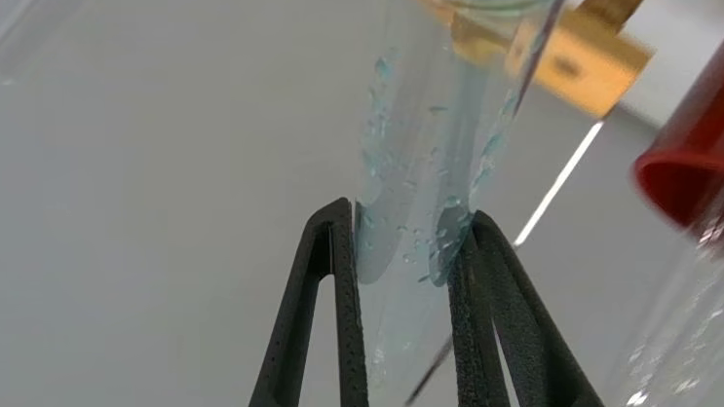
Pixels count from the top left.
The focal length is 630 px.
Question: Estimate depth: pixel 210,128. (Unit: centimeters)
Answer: About 42.0 centimeters.

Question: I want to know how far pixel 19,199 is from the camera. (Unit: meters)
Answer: About 0.424 meters.

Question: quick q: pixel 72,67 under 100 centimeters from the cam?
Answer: Yes.

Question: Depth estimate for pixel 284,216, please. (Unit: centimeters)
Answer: About 40.8 centimeters.

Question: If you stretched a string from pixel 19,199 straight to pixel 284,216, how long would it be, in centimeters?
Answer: About 18.5 centimeters.

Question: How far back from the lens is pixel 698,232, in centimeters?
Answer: About 23.9 centimeters.

